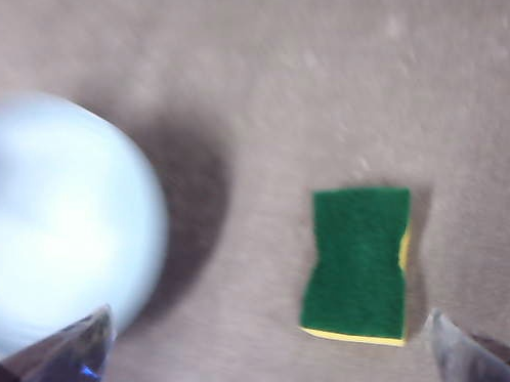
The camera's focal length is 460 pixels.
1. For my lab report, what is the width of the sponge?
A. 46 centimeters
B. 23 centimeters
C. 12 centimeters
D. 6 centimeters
D
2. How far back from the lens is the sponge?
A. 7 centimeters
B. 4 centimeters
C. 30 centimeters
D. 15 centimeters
C
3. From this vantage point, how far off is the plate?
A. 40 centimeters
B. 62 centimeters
A
